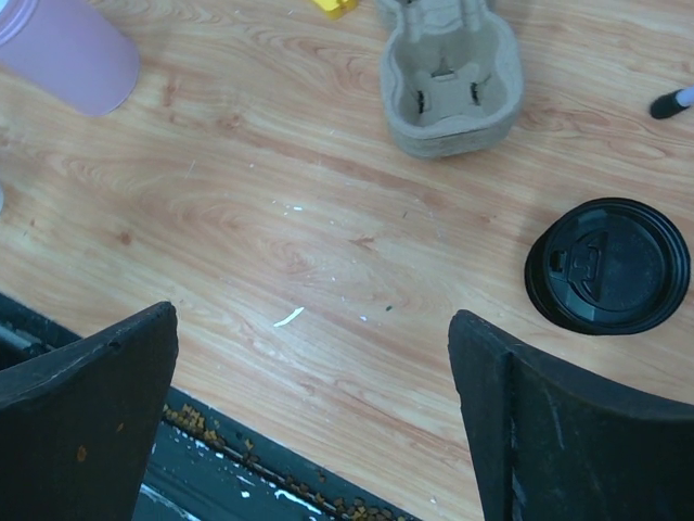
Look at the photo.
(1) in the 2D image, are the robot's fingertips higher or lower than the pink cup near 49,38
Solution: lower
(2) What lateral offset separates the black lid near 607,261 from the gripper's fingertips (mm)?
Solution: right by 198 mm
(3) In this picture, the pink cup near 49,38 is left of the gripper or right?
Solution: left
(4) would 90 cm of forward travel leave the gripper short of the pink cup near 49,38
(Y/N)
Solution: N
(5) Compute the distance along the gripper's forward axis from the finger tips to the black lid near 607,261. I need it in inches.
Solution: 4.8 in
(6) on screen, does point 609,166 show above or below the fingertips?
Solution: above
